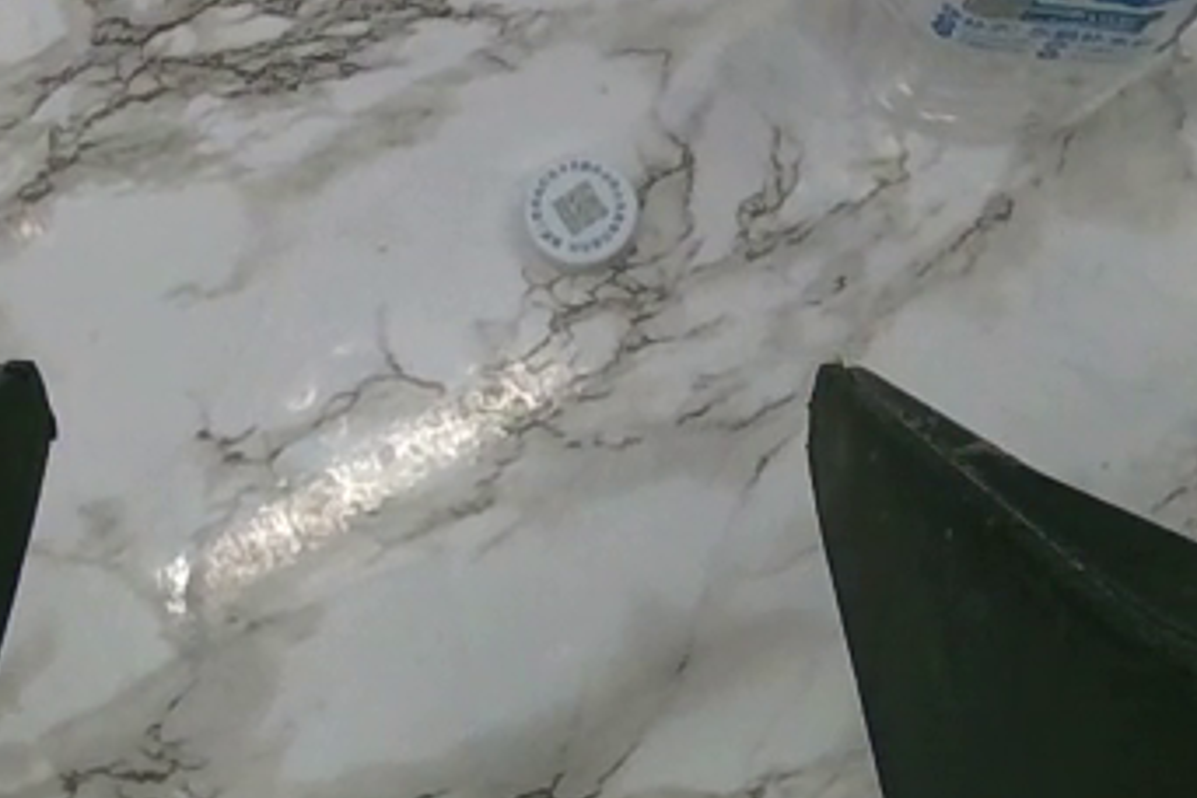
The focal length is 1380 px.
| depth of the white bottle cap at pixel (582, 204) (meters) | 0.361 |
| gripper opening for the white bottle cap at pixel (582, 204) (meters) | 0.029 |
